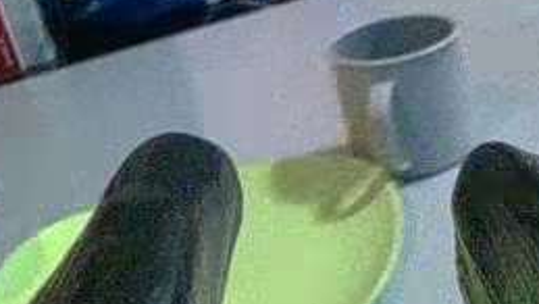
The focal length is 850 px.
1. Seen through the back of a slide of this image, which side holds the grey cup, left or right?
left
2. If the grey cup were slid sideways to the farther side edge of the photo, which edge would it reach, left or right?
left
